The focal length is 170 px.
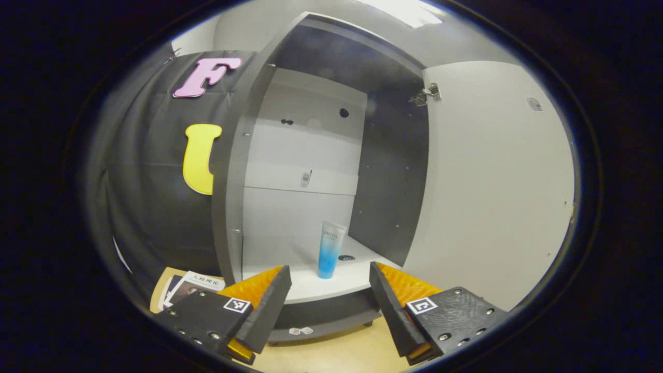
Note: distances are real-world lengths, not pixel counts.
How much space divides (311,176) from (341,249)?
0.884 ft

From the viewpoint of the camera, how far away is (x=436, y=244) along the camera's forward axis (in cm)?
27.9

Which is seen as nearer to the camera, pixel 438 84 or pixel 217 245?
pixel 217 245

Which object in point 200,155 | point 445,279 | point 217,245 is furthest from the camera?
point 200,155

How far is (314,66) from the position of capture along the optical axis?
0.397 metres

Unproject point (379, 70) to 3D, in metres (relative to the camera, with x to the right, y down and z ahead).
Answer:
(0.141, -0.397, 0.354)

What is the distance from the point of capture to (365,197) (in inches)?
21.30

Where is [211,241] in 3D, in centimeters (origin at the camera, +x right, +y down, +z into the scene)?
(-49.4, 24.4, 51.5)

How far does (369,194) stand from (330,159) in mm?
180

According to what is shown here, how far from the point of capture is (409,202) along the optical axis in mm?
378

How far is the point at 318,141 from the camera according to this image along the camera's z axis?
51.1cm

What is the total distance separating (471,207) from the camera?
0.735 ft

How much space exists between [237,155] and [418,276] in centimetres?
44.2

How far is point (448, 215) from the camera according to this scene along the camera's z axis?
0.268 metres

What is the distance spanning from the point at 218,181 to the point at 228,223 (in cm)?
5.6

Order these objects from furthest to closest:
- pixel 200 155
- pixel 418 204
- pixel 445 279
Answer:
1. pixel 200 155
2. pixel 418 204
3. pixel 445 279

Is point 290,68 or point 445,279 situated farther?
point 290,68

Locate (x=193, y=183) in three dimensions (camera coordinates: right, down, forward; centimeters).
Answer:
(-52.8, -2.4, 47.3)

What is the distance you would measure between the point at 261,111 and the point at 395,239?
0.567 meters

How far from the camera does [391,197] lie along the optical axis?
0.437 metres

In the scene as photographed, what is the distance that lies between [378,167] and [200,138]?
27.03 inches

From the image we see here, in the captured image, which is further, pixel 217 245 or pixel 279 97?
pixel 279 97

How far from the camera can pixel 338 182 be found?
0.556 metres
